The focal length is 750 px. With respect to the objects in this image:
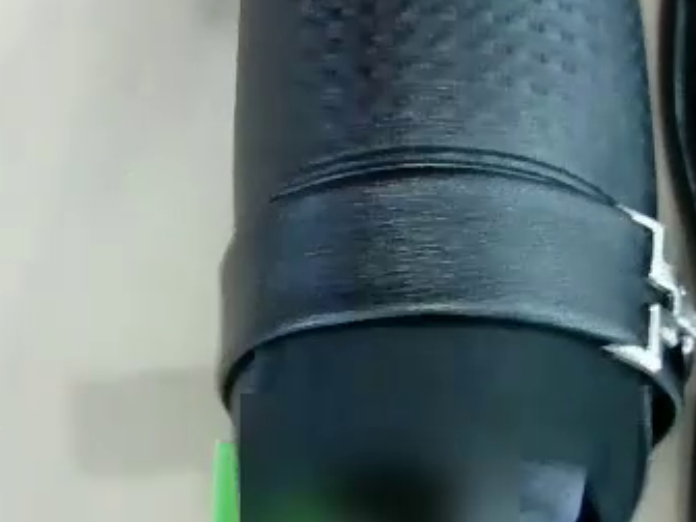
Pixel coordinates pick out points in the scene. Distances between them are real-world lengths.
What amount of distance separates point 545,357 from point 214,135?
110 mm

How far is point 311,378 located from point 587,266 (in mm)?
39

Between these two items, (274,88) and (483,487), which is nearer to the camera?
(483,487)

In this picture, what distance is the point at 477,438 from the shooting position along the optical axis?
8.6cm

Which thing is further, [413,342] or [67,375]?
[67,375]

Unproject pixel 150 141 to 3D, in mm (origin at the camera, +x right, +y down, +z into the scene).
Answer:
(-47, -29, 173)

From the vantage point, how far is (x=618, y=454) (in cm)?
9.5

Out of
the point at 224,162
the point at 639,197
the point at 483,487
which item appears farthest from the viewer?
the point at 224,162

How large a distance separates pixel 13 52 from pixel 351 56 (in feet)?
0.34

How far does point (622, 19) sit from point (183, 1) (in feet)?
0.34

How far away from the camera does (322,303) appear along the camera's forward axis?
94 mm

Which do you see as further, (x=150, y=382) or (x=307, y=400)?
(x=150, y=382)

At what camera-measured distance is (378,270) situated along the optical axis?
0.306 ft

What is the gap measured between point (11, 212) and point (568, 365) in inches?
5.44

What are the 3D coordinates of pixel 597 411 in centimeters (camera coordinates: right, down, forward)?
(3.3, 1.9, 9.3)

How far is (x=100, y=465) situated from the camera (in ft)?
0.62

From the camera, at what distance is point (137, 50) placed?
0.17 meters

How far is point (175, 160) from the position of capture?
17.5cm

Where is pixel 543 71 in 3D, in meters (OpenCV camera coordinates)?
(0.028, -0.027, 0.102)

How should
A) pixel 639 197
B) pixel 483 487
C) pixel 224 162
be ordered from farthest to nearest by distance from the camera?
pixel 224 162 > pixel 639 197 > pixel 483 487

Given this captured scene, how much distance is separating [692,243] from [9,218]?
0.602ft

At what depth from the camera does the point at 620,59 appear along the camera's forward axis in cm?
11.1

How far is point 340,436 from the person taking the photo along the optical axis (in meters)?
0.09
